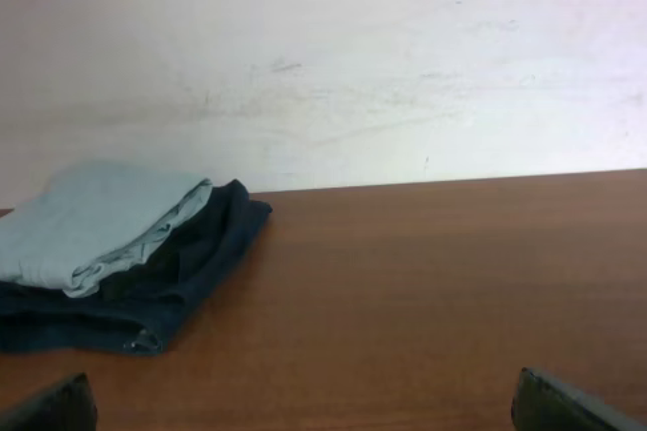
Counting only the direction the gripper points, the grey garment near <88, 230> is ahead of the jaw tips by 12.0 inches.
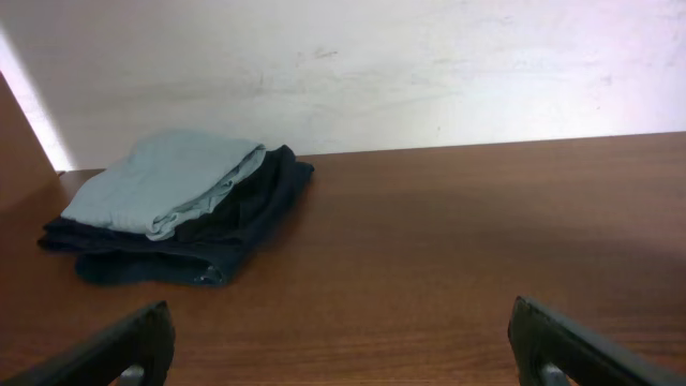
Counting only the direction the gripper points, the grey garment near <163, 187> is ahead of the jaw tips by 11.9 inches.
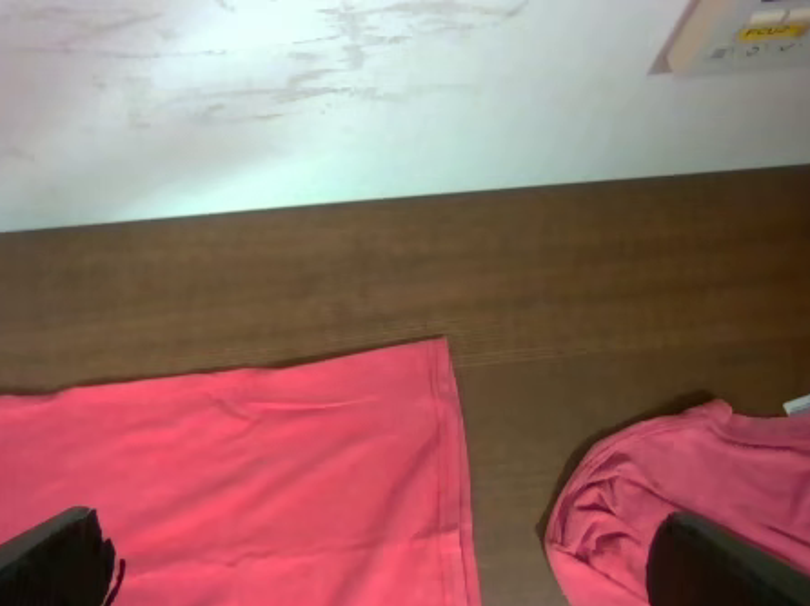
Counting only the direction the gripper points, the label near <789, 29> is ahead of the jaw tips by 11.7 inches.
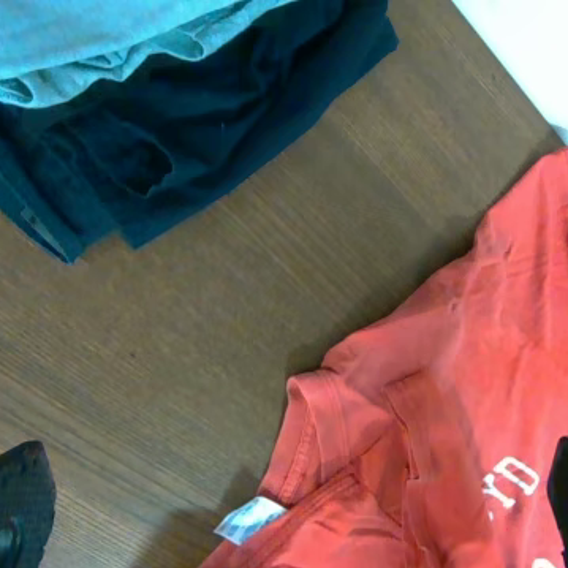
Counting only the direction the gripper points, the small white label is ahead of the jaw tips by 5.9 inches.
